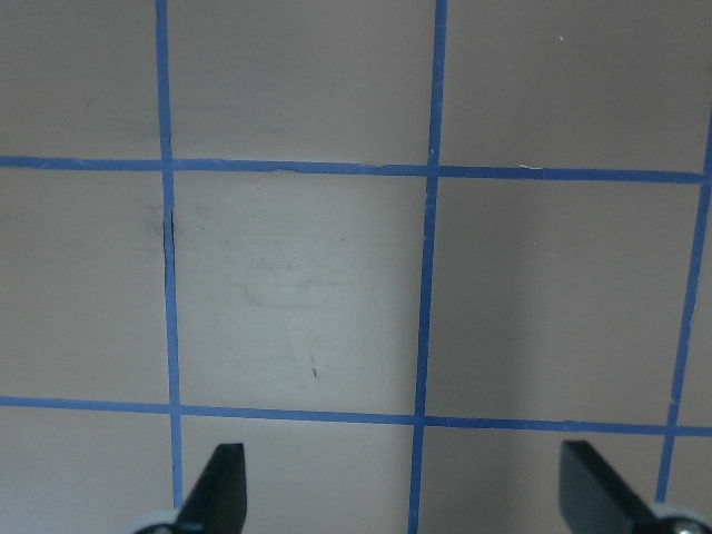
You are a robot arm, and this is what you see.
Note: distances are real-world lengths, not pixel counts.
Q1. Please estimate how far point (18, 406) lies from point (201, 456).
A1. 19.1 cm

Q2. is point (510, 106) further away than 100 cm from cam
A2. no

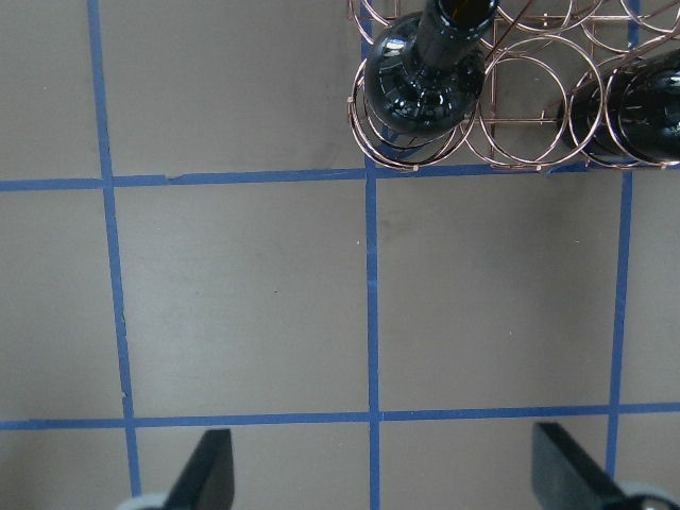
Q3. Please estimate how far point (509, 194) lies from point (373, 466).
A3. 30.1 cm

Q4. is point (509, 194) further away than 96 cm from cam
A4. no

